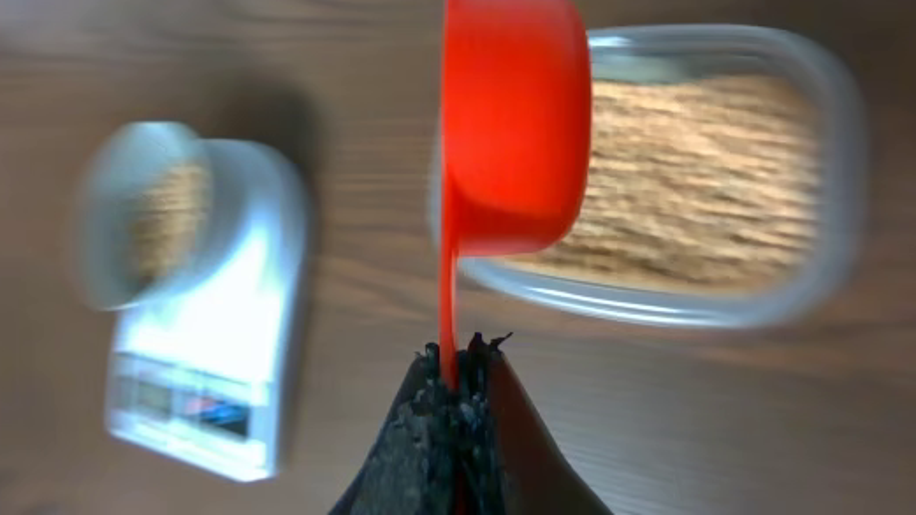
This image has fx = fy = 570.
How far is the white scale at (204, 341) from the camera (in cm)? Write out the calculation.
Actual size ~ 22.3 cm
Edges: (186, 461), (236, 140)
Size in the image = sqrt((236 - 186)**2 + (461 - 140)**2) = 325 px
Depth = focal length * actual size / size in the image = 570 * 22.3 / 325 = 39.1 cm
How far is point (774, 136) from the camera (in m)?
0.22
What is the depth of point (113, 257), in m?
0.39
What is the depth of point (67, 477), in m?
0.47
